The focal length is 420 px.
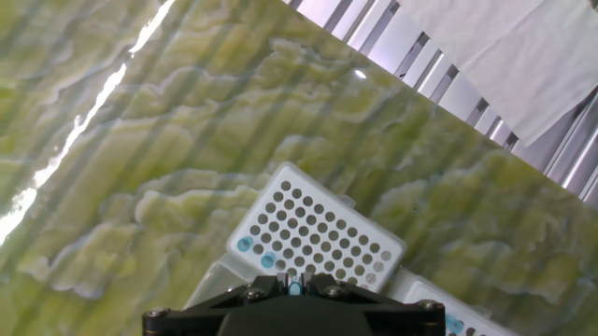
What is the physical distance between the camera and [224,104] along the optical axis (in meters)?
0.365

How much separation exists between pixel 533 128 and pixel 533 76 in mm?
48

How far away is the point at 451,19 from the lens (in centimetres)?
36.9

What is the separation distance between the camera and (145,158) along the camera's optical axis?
36.4 centimetres

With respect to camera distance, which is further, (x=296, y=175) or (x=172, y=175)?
(x=172, y=175)

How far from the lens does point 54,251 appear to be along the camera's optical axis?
1.191 feet

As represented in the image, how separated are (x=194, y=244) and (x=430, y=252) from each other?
0.209 metres

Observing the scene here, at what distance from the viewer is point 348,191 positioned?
366mm

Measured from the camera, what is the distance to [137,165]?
0.364 metres

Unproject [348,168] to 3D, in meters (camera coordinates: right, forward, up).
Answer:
(0.044, 0.366, 0.014)

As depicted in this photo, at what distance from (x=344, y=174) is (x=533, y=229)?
0.176 meters

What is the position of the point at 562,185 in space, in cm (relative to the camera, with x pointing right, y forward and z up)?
(23.8, 37.2, 0.1)

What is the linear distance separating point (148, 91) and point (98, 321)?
0.675 ft

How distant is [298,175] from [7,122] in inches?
10.45

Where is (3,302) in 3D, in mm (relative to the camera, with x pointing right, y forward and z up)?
(-258, 362, -101)

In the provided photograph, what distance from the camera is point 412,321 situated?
127 mm

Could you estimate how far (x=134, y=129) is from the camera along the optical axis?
36.5 centimetres

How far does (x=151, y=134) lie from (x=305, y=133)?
13.7cm

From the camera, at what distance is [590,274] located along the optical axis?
0.370 metres

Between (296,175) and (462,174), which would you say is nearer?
(296,175)

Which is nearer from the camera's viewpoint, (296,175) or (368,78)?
(296,175)
